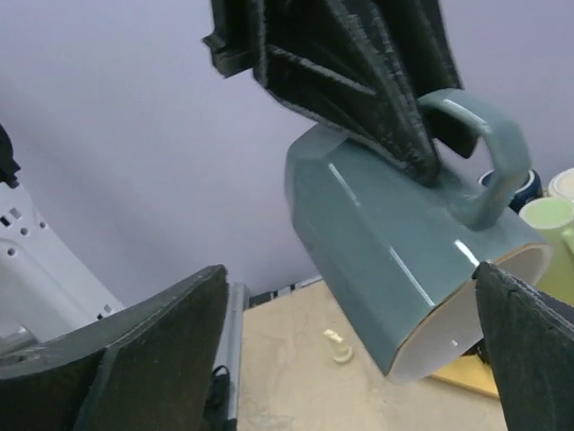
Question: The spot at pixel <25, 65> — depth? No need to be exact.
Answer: About 609 mm

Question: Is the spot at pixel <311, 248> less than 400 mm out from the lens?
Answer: Yes

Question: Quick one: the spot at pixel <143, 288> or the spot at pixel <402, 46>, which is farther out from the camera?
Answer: The spot at pixel <143, 288>

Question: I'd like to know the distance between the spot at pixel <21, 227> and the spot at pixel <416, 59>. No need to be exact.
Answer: About 330 mm

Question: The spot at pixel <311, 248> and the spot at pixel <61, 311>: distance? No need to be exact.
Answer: About 274 mm

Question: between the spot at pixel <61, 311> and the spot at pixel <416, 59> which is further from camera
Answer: The spot at pixel <61, 311>

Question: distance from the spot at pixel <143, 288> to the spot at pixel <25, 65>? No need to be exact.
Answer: About 349 mm

